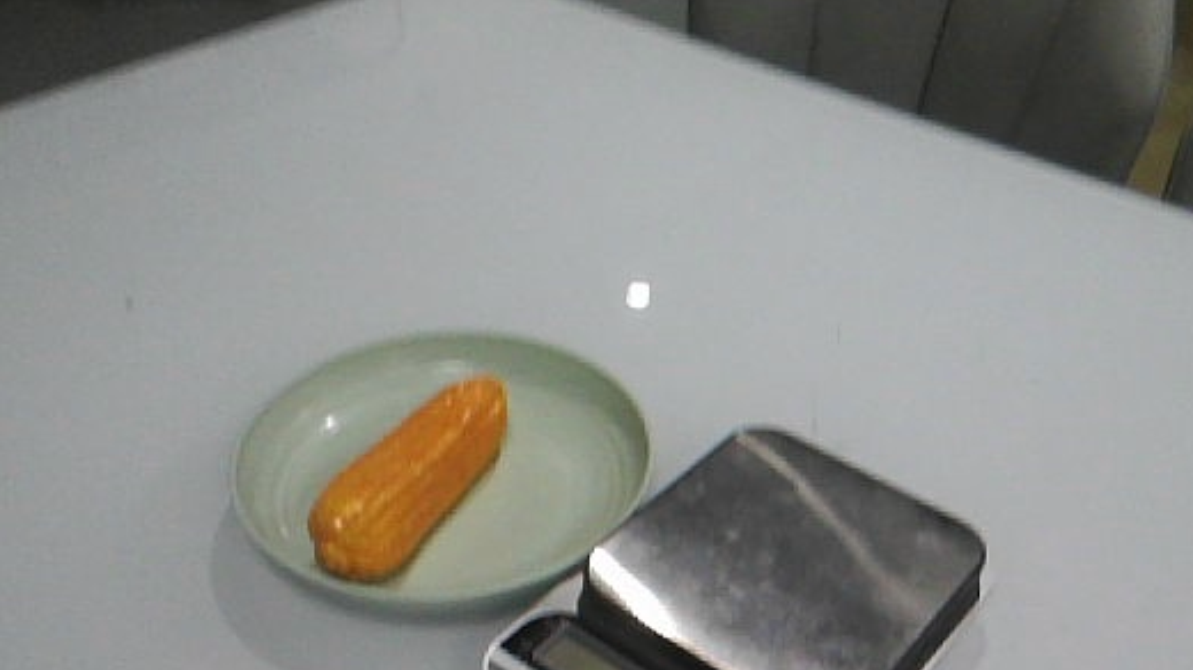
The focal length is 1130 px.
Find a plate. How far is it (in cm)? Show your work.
Pixel: (570, 476)
Endpoints: (232, 472), (648, 472)
Apparent span = 648 - 232 = 416 px
Physical span: about 19.2 cm
Depth = focal length * physical span / apparent span = 1130 * 19.2 / 416 = 52.2 cm
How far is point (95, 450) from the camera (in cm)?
57.1
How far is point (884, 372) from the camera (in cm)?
66.5
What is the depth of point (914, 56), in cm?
118.7
